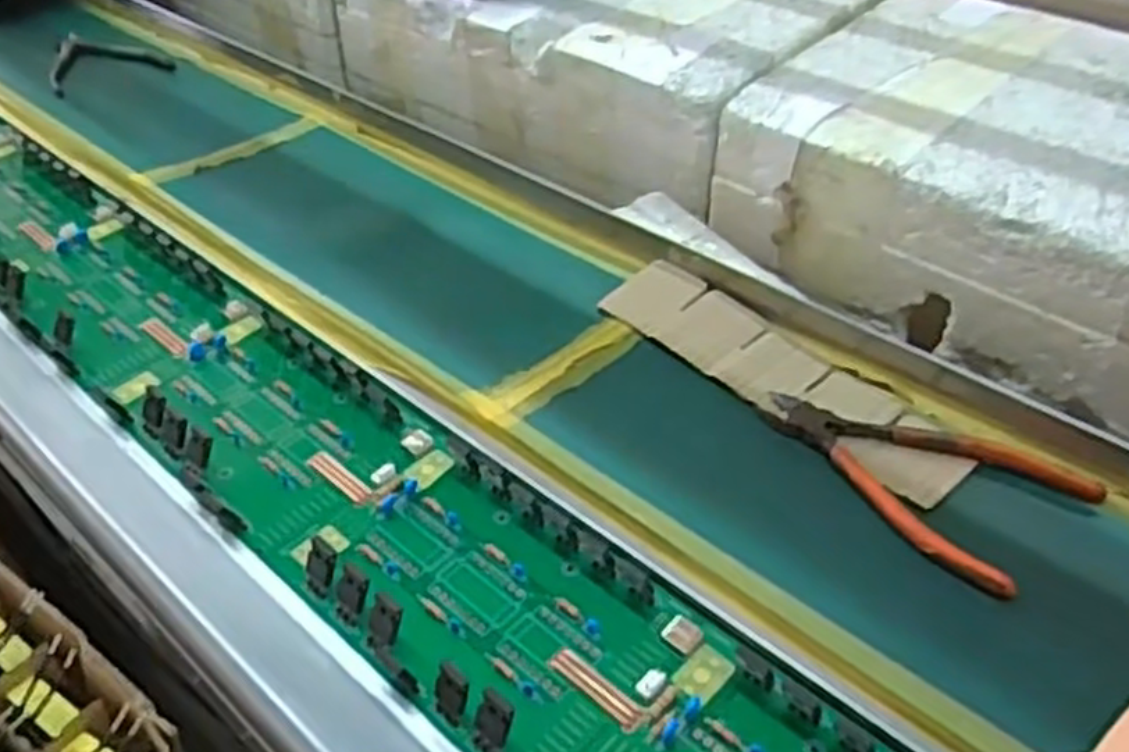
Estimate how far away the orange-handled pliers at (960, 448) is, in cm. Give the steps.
Edges: (760, 409), (1107, 492)
True size parallel to the image plane ≈ 18.1 cm
Size in the image = sqrt((1107 - 760)^2 + (492 - 409)^2) = 357 px
Focal length ≈ 1020 px
Depth = focal length * true size / size in the image = 1020 * 18.1 / 357 = 51.7 cm
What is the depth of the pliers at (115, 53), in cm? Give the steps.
Edges: (51, 87), (173, 60)
True size parallel to the image plane ≈ 12.0 cm
Size in the image = sqrt((173 - 51)^2 + (87 - 60)^2) = 125 px
Depth = focal length * true size / size in the image = 1020 * 12.0 / 125 = 97.9 cm
